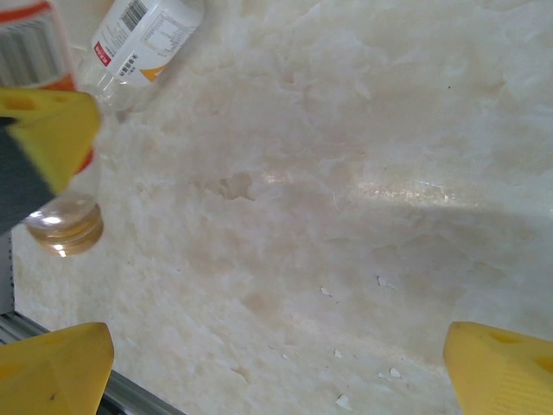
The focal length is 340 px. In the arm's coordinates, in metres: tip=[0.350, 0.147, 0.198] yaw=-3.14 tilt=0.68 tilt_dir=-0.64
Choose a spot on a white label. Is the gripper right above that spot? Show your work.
White label: at (148, 29)
Going straight down, the gripper lands at: (414, 245)
Offset right in the image: about -0.216 m
Offset up in the image: about 0.185 m
Image right, in the arm's axes = (cos(yaw), sin(yaw)) = (cos(-3.14), sin(-3.14)) = (-1.000, -0.002)
Image up, in the arm's axes = (-sin(yaw), cos(yaw)) = (0.002, -1.000)
Move = offset right * image right + offset up * image up = -0.216 * (-1.000, -0.002) + 0.185 * (0.002, -1.000) = (0.216, -0.185) m
Target = tip + move = (0.350, 0.147) + (0.216, -0.185) = (0.566, -0.038) m
Distance to move = sqrt(0.216^2 + (-0.185)^2) = 0.284 m
Lined up (within 0.02 m)? 0.284 >= 0.02, so no
